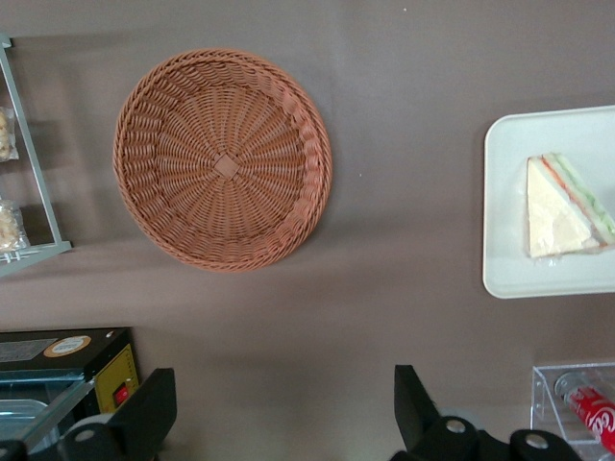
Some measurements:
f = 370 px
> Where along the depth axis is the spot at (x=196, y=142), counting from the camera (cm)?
About 53.2 cm from the camera.
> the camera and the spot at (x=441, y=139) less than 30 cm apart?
No.
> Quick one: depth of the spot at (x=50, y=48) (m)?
The camera is 0.524 m from the spot at (x=50, y=48).
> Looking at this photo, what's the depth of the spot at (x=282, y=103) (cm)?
It's about 49.9 cm away.
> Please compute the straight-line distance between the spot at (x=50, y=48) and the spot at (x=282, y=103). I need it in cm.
roughly 34.1 cm
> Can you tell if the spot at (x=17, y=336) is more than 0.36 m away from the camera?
Yes.
